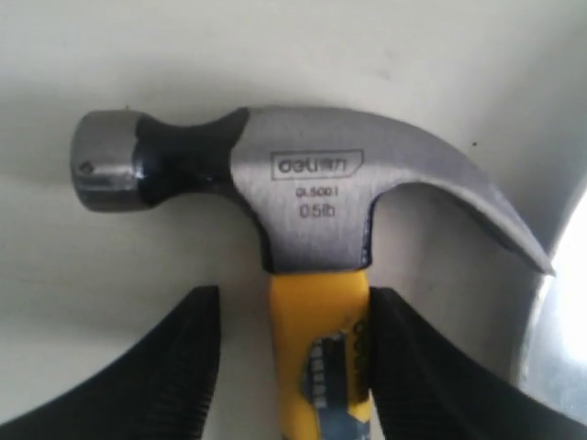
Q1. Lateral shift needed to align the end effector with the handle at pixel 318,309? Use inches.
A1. 0.2 to the right

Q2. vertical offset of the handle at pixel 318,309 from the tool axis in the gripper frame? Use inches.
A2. 0.4 up

